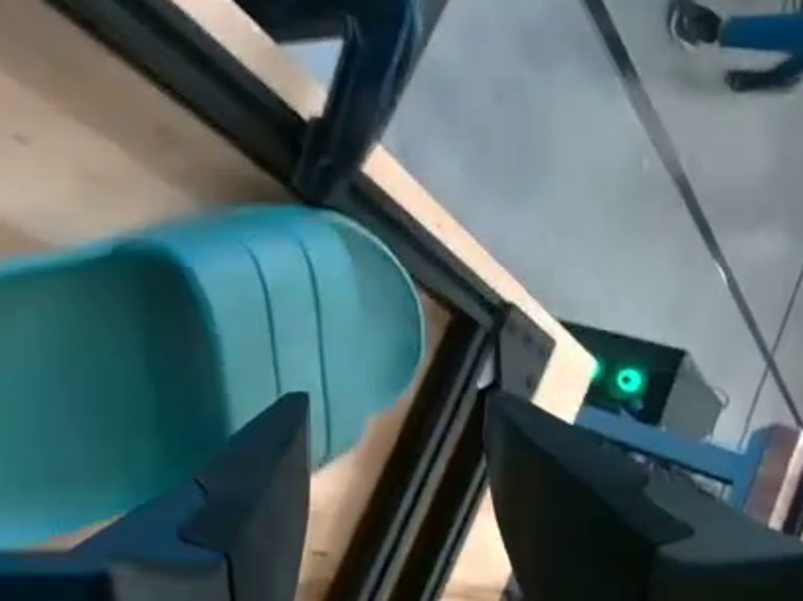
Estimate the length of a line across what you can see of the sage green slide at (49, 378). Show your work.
Physical size ≈ 9.3 cm
Opposite edges: (24, 259), (80, 524)
Size in the image = √((80 − 24)² + (524 − 259)²) = 271 px
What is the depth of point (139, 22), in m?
0.21
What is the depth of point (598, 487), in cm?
7.1
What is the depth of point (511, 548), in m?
0.10
